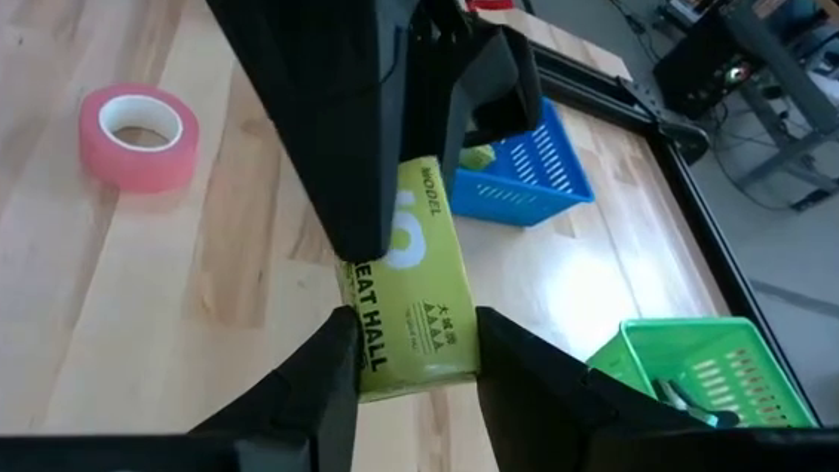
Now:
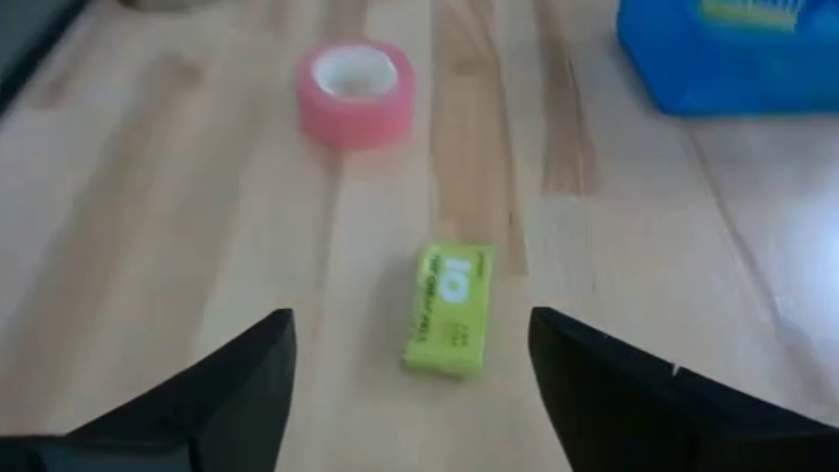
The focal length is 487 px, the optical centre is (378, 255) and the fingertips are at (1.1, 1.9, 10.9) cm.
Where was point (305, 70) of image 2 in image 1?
[89, 110]
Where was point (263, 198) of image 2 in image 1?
[24, 226]
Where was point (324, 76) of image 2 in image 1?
[108, 118]
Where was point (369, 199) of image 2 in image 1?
[136, 242]
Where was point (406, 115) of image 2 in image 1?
[185, 170]
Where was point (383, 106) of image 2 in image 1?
[164, 159]
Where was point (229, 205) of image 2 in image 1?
out of view
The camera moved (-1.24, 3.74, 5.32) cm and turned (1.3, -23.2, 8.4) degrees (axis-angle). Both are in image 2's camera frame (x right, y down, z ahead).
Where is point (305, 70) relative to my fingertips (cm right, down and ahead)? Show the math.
Match in image 1: (89, 110)
Lens distortion: small
Corrected for the turn = (89, 110) rotated by (-1.3, 23.2, -8.4) degrees = (300, 165)
Disparity in y = 165 - 70 = 95 px
Pixels from centre = 165 - 255 = -90 px
Depth = (focal length * move down - pixels from centre * move ahead) / disparity = (487 * 3.74 - (-90) * 5.32) / 95 = (1821.38 - (-478.8)) / 95 = 2300.18 / 95 = 24.2 cm
Right of the camera = (x - centre x) * depth / focal length = (305 - 378) * 24.2 / 487 = -3.6 cm
Down from the camera = (y - centre y) * depth / focal length = (70 - 255) * 24.2 / 487 = -9.2 cm
Offset = (right, down, depth) - fingertips = (-3.6, -9.2, 24.2) - (1.1, 1.9, 10.9) = (-4.7, -11.1, 13.3) cm
Between the fingers? no
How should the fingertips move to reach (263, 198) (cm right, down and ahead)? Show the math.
Match in image 1: (24, 226)
Lens distortion: small
Corrected for the turn = (24, 226) rotated by (-1.3, 23.2, -8.4) degrees = (267, 271)
Disparity in y = 271 - 198 = 73 px
Pixels from centre = 271 - 255 = 16 px
Depth = (focal length * move down - pixels from centre * move ahead) / disparity = (487 * 3.74 - 16 * 5.32) / 73 = (1821.38 - 85.12) / 73 = 1736.26 / 73 = 23.8 cm
Right of the camera = (x - centre x) * depth / focal length = (263 - 378) * 23.8 / 487 = -5.6 cm
Down from the camera = (y - centre y) * depth / focal length = (198 - 255) * 23.8 / 487 = -2.8 cm
Offset = (right, down, depth) - fingertips = (-5.6, -2.8, 23.8) - (1.1, 1.9, 10.9) = (-6.7, -4.7, 12.9) cm
Between the fingers? no
